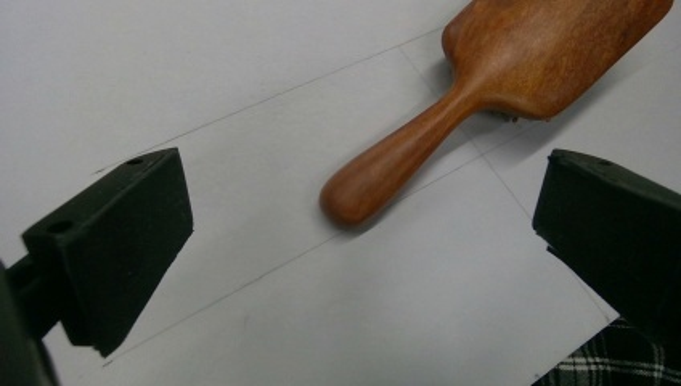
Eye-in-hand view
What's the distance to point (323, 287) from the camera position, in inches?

6.9 in

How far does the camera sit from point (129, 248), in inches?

2.7 in

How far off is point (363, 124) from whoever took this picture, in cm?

21.0 cm

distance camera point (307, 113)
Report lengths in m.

0.210 m

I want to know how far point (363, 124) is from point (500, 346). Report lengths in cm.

13.9 cm

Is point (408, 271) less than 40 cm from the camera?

yes

